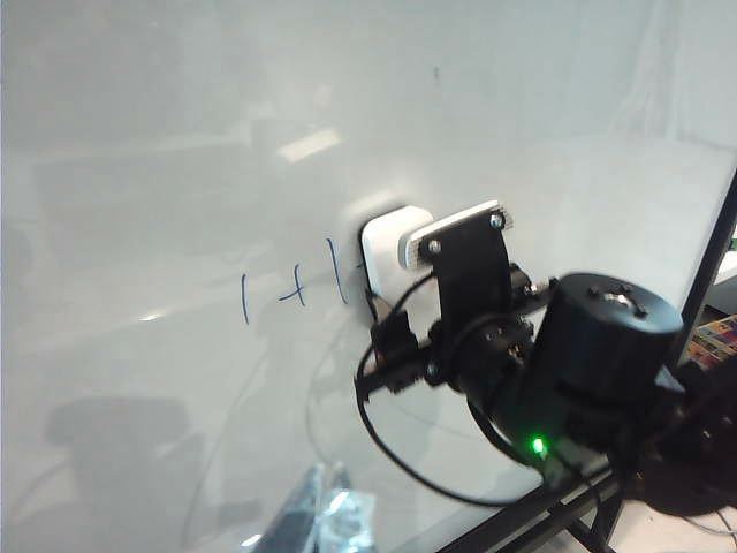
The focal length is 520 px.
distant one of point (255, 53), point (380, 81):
Point (380, 81)
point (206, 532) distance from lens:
44 cm
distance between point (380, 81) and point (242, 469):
33 cm
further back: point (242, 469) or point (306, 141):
Point (242, 469)
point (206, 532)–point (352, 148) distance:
34 cm
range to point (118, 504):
38 cm
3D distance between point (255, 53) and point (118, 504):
33 cm
